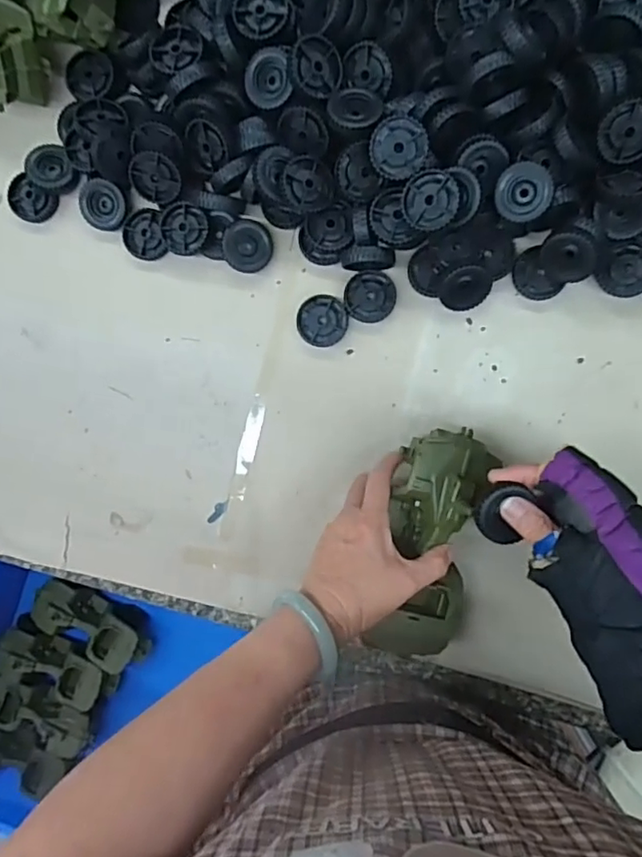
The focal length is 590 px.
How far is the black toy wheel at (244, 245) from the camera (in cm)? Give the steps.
Opposite edges: (247, 218), (247, 273)
True size ≈ 4.8 cm
Size in pixels = 273 - 218 = 55 px
Distance = focal length × true size / size in pixels = 590 × 4.8 / 55 = 51.5 cm
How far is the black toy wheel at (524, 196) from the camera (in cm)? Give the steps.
Opposite edges: (525, 161), (525, 223)
True size ≈ 4.8 cm
Size in pixels = 223 - 161 = 62 px
Distance = focal length × true size / size in pixels = 590 × 4.8 / 62 = 45.7 cm
